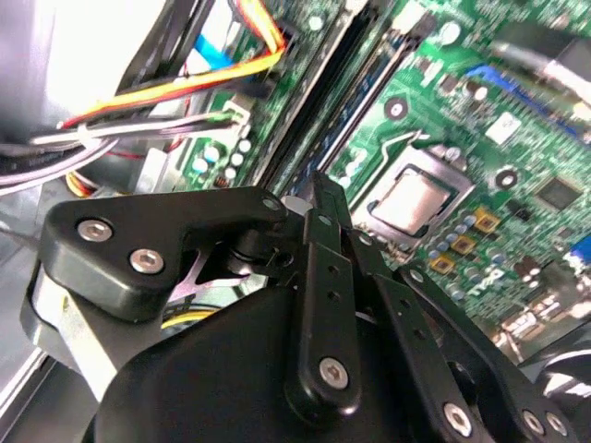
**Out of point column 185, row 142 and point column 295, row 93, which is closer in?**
point column 295, row 93

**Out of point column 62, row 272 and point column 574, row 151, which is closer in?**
point column 62, row 272

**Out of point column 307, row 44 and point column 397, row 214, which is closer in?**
point column 307, row 44

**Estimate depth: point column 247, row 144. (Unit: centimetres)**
approximately 18.3 centimeters

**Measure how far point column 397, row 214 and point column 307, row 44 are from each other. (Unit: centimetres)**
approximately 10.2 centimeters

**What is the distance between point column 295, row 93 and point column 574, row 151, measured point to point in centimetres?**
approximately 14.7 centimeters

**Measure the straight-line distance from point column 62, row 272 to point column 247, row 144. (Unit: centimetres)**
approximately 12.4 centimeters

